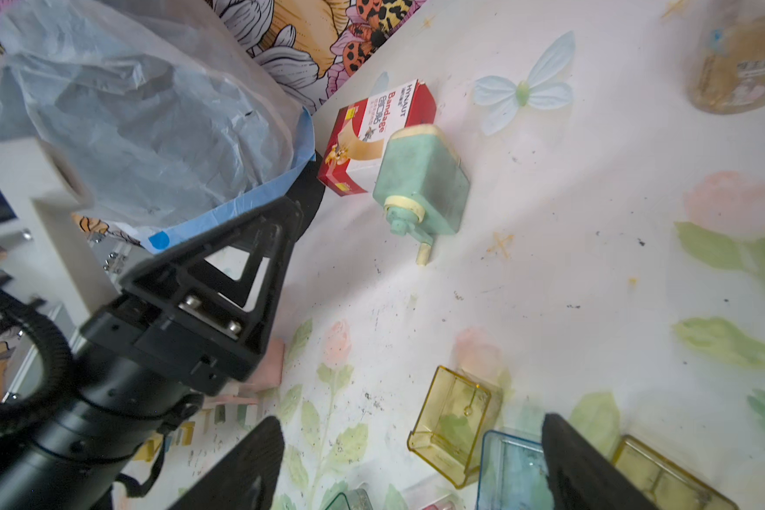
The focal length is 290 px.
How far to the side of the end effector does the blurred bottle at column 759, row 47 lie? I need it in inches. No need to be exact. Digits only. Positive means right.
7

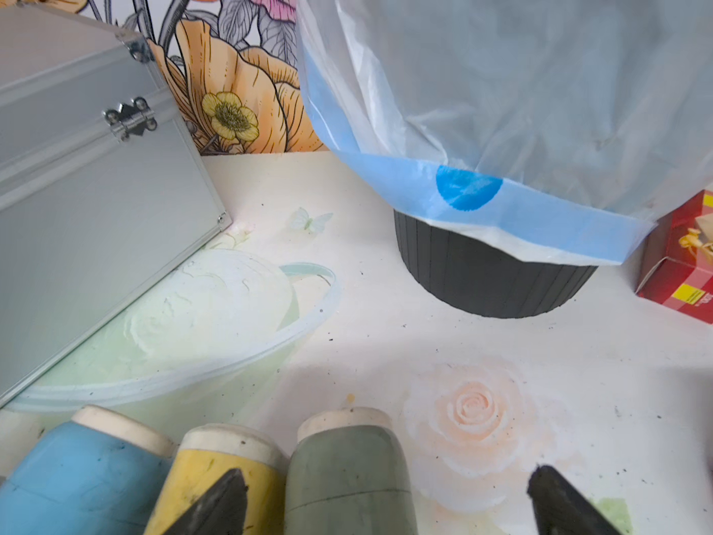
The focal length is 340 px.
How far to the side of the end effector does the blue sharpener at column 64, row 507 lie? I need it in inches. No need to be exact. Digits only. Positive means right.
-5

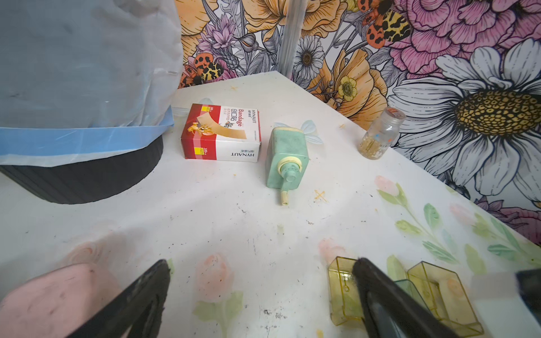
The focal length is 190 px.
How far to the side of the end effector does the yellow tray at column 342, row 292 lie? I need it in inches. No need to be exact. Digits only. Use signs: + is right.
4

